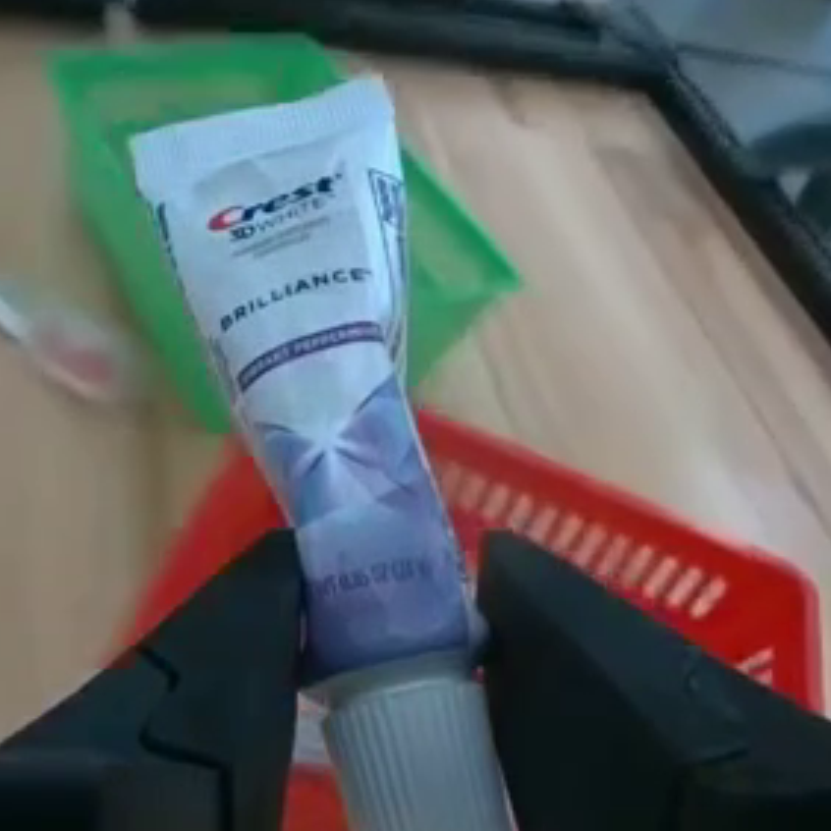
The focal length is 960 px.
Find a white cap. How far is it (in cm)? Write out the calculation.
Pixel: (405, 723)
Edges: (344, 793), (496, 758)
Span in the image = √((496 - 344)² + (793 - 758)²) = 156 px
Physical span ≈ 1.5 cm
Distance from the camera = focal length × physical span / span in the image = 960 × 1.5 / 156 = 9.2 cm
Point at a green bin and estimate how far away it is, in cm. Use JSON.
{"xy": [131, 89], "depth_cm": 35.6}
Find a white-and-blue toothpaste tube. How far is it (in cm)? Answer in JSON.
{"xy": [269, 181], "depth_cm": 11.6}
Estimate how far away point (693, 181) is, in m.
0.504
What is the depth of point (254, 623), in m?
0.080
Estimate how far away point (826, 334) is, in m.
0.431
